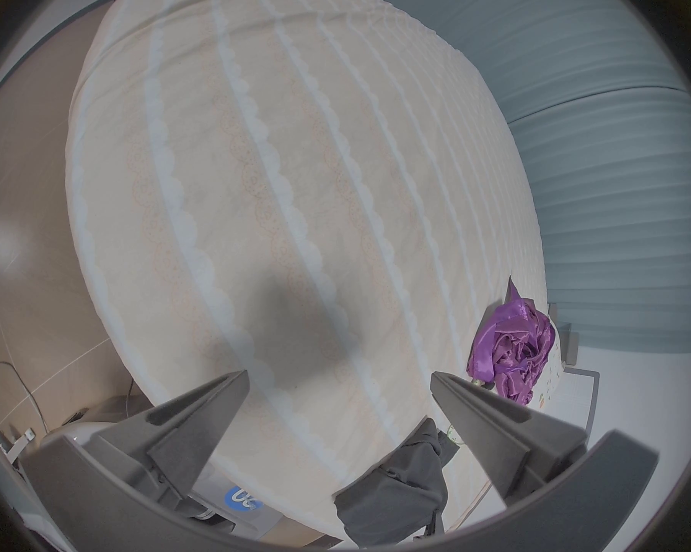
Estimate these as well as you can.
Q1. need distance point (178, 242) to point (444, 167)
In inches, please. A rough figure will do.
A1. Roughly 13 inches

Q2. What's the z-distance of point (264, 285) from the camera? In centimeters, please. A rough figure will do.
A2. Roughly 13 centimeters

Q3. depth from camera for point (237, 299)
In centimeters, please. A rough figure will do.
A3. Roughly 12 centimeters

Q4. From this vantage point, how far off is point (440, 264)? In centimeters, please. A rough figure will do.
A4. Roughly 24 centimeters

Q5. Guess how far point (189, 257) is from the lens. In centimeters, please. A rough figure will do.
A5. Roughly 11 centimeters

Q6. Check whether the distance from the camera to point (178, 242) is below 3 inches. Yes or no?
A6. No

